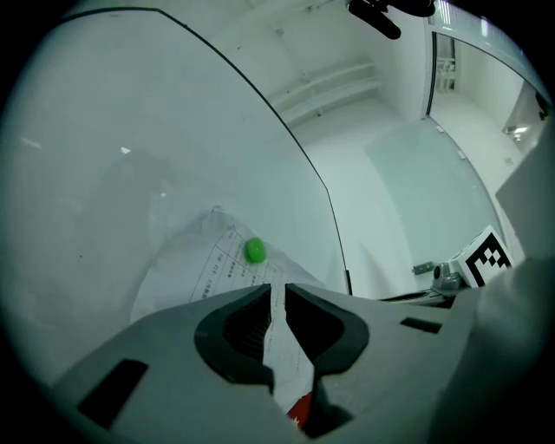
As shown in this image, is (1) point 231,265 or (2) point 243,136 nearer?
(1) point 231,265

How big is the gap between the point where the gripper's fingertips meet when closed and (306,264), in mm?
163

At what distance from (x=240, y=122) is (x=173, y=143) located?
0.496ft

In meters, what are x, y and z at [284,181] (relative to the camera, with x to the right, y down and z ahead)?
(0.014, -0.087, 0.284)

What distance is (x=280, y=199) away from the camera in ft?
0.801

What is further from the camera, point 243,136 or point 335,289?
point 335,289

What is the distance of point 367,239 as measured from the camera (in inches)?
39.97

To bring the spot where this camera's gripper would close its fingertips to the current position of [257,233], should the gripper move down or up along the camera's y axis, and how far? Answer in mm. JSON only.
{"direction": "up", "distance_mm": 37}

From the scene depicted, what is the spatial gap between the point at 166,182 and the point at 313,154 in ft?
5.986

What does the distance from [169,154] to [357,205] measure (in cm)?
135.8

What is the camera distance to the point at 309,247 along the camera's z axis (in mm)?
296

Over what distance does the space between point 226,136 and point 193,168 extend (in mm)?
87

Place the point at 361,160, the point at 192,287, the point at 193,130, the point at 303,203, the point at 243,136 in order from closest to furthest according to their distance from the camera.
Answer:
the point at 192,287 < the point at 193,130 < the point at 243,136 < the point at 303,203 < the point at 361,160

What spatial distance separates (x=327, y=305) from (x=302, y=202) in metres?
0.295

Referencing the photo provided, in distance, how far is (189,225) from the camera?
98mm

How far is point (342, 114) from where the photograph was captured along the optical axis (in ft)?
5.044

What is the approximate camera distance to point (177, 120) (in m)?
0.100

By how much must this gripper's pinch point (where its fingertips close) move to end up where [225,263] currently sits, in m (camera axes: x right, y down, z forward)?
(-0.057, -0.014, 0.003)

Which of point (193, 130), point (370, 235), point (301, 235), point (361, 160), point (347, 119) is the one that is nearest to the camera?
point (193, 130)

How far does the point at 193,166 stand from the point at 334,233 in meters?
0.668

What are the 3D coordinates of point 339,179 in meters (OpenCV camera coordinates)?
(0.665, -0.453, 1.316)

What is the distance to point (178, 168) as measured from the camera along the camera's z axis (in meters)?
0.098

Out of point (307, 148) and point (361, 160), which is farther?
point (307, 148)

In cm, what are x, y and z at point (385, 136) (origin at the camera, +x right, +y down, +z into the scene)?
(121.4, -95.5, 108.4)

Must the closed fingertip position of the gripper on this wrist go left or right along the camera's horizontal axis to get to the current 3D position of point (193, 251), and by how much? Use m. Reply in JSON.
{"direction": "left", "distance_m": 0.076}

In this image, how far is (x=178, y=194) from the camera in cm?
9.5

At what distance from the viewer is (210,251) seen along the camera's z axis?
10.5 centimetres
